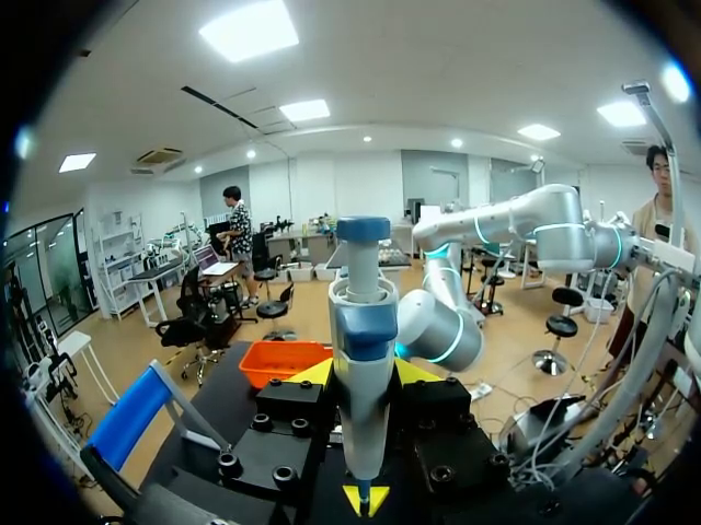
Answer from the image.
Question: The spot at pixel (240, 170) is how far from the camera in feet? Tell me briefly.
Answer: Estimated at 16.2 feet.

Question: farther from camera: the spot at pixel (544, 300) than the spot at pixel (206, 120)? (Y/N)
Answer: Y

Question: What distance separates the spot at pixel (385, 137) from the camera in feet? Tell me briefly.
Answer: The camera is 12.5 feet from the spot at pixel (385, 137).

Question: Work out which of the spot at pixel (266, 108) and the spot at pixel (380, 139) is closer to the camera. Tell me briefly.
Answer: The spot at pixel (266, 108) is in front.

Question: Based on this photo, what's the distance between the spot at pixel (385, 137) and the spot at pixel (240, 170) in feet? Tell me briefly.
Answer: roughly 12.1 feet

